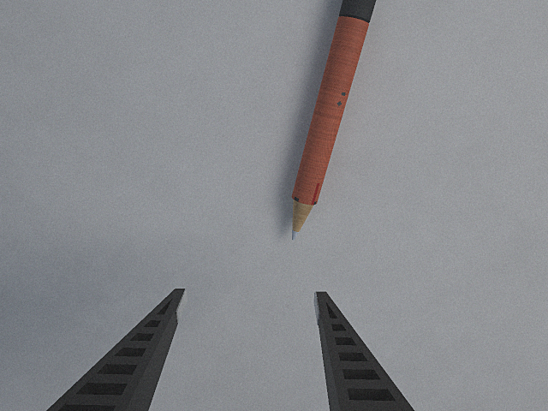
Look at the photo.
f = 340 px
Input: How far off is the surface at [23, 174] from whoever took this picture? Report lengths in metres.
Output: 0.199
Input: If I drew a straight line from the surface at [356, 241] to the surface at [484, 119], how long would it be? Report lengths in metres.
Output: 0.098
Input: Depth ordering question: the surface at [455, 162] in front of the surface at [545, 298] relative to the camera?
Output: yep
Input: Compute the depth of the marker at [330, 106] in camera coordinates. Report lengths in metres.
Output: 0.170
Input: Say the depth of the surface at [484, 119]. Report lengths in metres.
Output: 0.187
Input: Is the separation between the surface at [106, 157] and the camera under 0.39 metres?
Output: yep
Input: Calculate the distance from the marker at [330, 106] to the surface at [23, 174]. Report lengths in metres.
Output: 0.179
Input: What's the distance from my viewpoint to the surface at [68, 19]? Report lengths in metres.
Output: 0.170
